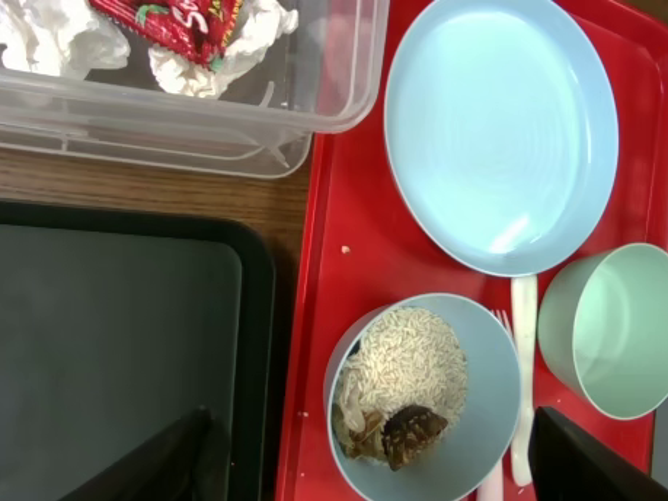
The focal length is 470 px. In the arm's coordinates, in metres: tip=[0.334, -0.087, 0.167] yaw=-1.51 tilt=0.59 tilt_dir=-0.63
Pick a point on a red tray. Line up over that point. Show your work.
Red tray: pixel (373, 262)
Where the gripper would land: (256, 324)
Offset right in the picture ≈ 0.072 m
Offset up in the picture ≈ 0.032 m
Picture right, in the arm's axes = (cos(yaw), sin(yaw)) = (cos(-1.51), sin(-1.51)) = (0.061, -0.998)
Picture up, in the arm's axes = (-sin(yaw), cos(yaw)) = (0.998, 0.061)
Move = offset right * picture right + offset up * picture up = 0.072 * (0.061, -0.998) + 0.032 * (0.998, 0.061) = (0.036, -0.070) m
Goal = tip + move = (0.334, -0.087) + (0.036, -0.070) = (0.370, -0.157) m
Distance to move = sqrt(0.036^2 + (-0.070)^2) = 0.079 m
Lined up already (within 0.02 m)? 0.079 >= 0.02, so no
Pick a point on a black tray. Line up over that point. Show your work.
Black tray: pixel (47, 278)
Where the gripper would land: (256, 324)
Offset right in the picture ≈ -0.094 m
Offset up in the picture ≈ 0.024 m
Picture right, in the arm's axes = (cos(yaw), sin(yaw)) = (cos(-1.51), sin(-1.51)) = (0.061, -0.998)
Picture up, in the arm's axes = (-sin(yaw), cos(yaw)) = (0.998, 0.061)
Move = offset right * picture right + offset up * picture up = -0.094 * (0.061, -0.998) + 0.024 * (0.998, 0.061) = (0.018, 0.095) m
Goal = tip + move = (0.334, -0.087) + (0.018, 0.095) = (0.352, 0.008) m
Distance to move = sqrt(0.018^2 + 0.095^2) = 0.097 m
Lined up already (within 0.02 m)? 0.097 >= 0.02, so no
